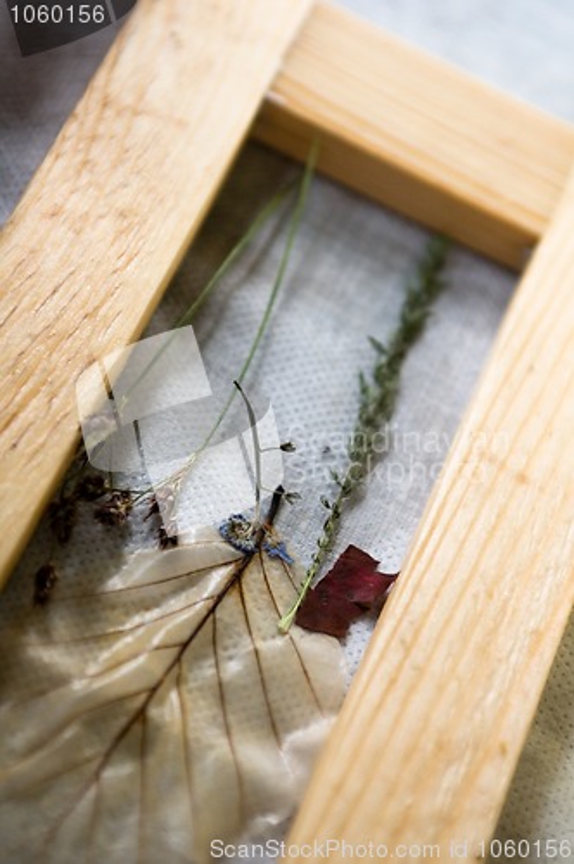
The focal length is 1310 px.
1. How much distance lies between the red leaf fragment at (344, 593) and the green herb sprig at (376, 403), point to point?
It's about 4.8 centimetres.
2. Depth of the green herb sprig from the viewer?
That's 30.4 centimetres.
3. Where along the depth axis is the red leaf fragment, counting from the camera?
28.2 centimetres.
